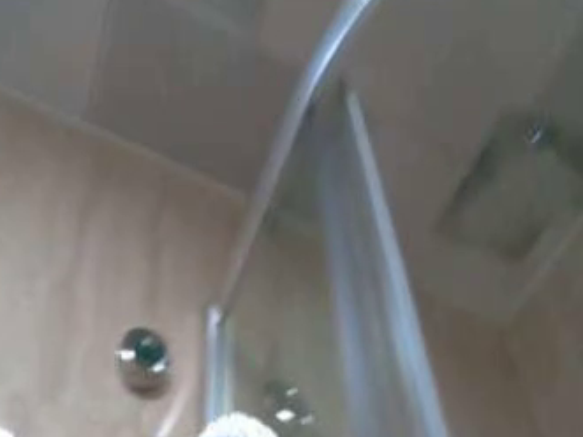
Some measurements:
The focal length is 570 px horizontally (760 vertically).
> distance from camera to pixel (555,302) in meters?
1.38m
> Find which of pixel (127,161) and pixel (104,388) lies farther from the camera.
Pixel (127,161)
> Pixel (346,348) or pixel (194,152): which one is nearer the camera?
Pixel (346,348)
